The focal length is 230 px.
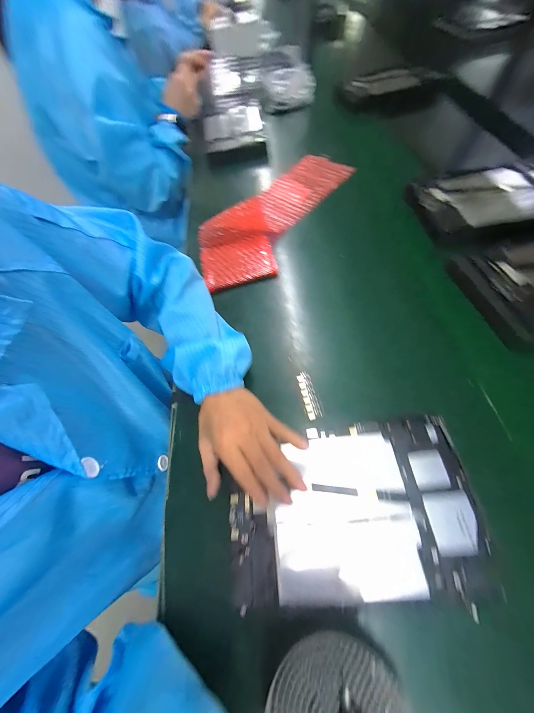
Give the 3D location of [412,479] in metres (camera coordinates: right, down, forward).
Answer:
(0.148, 0.125, 0.234)

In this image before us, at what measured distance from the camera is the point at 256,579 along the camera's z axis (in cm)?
21.8

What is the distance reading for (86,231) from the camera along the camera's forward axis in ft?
0.778

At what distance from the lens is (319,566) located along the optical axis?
21.6 cm

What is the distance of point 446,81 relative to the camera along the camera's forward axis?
23.28 inches

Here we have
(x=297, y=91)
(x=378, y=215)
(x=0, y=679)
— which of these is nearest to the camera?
(x=0, y=679)

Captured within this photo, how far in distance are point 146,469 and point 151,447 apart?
24mm

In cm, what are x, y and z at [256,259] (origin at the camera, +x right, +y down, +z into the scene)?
(-1.8, -16.7, 39.3)

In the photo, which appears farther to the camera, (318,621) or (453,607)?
(453,607)

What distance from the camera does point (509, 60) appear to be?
700 mm

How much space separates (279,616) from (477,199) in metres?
0.625

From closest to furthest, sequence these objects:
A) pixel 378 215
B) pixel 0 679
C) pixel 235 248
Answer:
pixel 0 679 → pixel 235 248 → pixel 378 215

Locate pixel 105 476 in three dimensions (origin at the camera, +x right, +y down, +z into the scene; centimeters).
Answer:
(-15.7, 11.7, 22.4)

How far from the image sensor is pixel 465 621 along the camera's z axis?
241 mm

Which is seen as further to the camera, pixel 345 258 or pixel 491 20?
pixel 491 20

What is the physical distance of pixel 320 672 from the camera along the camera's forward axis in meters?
0.192

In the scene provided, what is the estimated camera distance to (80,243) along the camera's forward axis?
0.229 meters

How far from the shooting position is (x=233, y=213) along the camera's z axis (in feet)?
1.278

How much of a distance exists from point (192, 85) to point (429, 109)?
591 mm

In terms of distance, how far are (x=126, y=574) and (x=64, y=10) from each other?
0.870 m

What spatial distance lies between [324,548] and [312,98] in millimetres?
975

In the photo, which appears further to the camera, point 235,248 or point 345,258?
point 345,258

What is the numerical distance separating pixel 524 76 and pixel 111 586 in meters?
1.560
